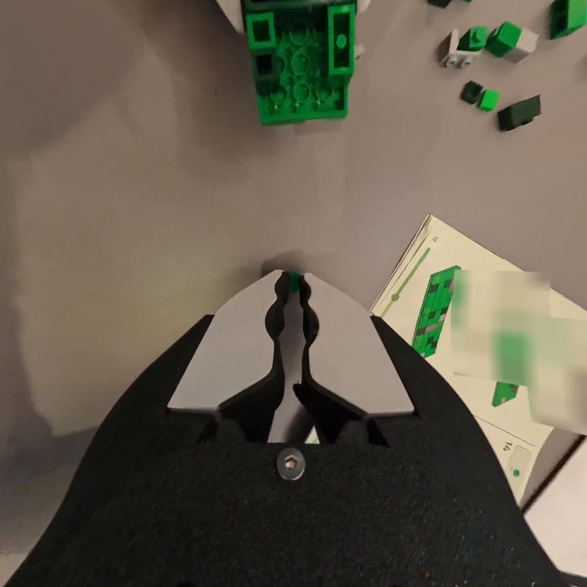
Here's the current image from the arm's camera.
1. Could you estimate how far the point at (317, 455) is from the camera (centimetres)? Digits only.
5.0
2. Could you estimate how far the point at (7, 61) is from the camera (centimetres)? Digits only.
11.7
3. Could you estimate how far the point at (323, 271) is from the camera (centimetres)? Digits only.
15.3
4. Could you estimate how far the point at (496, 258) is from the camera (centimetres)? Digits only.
15.7
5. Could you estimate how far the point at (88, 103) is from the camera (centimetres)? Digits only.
12.4
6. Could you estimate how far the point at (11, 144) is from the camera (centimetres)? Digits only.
12.6
